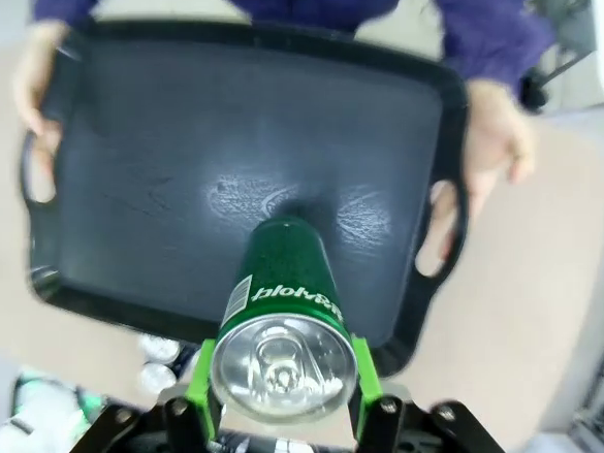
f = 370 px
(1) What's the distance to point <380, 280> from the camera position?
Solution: About 0.35m
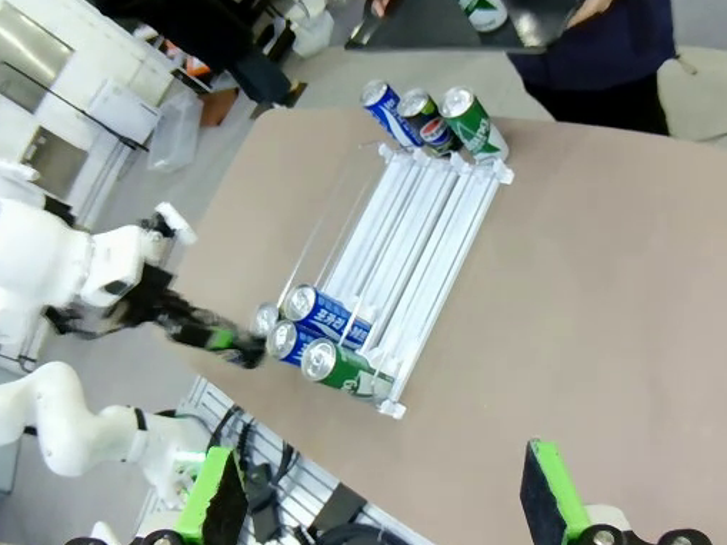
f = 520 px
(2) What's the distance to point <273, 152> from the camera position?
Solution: About 1.11m
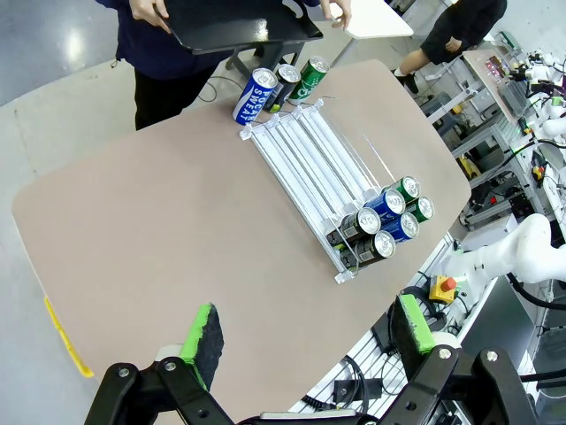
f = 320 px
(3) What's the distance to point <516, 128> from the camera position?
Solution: About 1.99m
